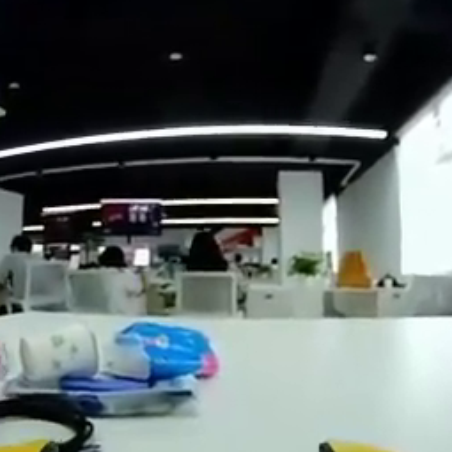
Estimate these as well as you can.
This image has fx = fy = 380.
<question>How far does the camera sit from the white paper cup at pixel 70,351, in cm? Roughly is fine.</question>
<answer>Estimated at 44 centimetres.</answer>
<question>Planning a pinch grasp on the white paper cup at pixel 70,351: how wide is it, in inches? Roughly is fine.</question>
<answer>About 2 inches.</answer>
